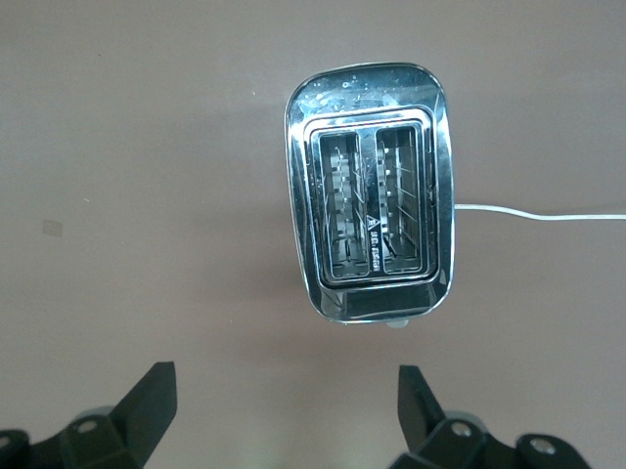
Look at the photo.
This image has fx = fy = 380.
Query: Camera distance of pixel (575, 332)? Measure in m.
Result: 0.578 m
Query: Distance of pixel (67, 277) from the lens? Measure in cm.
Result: 58.0 cm
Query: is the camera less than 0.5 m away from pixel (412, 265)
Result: Yep
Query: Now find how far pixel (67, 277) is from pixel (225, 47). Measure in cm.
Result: 42.0 cm
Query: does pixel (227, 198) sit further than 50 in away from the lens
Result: Nope
